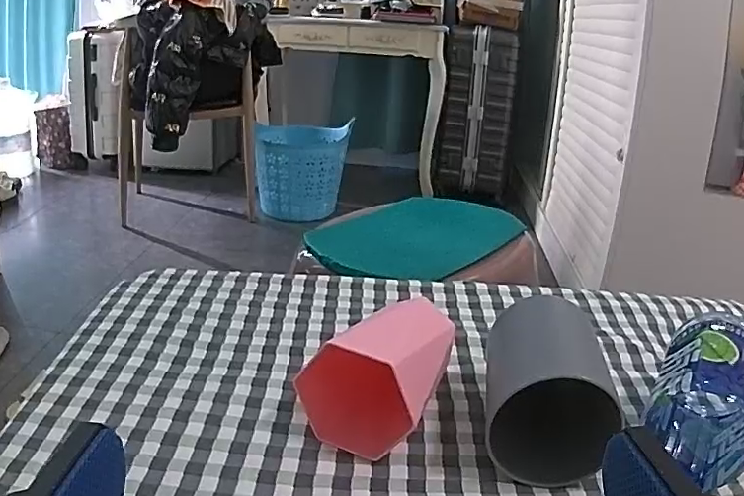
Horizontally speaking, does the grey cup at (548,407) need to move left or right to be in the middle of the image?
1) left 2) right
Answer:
1)
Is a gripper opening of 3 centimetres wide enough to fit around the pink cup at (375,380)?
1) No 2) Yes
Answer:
1)
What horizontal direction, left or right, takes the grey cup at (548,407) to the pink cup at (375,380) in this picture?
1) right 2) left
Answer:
2)
